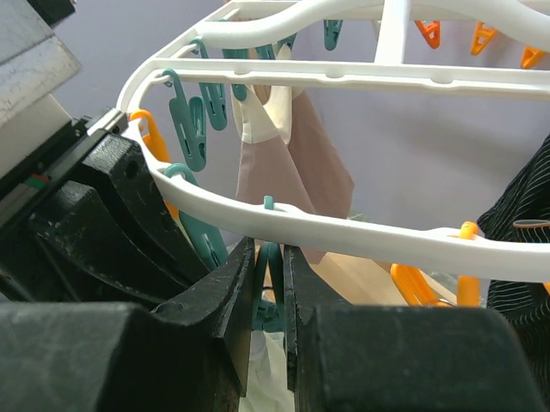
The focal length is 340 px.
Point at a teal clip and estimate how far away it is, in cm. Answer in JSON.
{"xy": [187, 116], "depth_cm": 23.4}
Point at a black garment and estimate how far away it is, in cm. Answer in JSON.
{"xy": [516, 219], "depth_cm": 32.8}
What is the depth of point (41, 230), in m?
0.106
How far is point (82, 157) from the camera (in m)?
0.123
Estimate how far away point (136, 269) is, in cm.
13.9
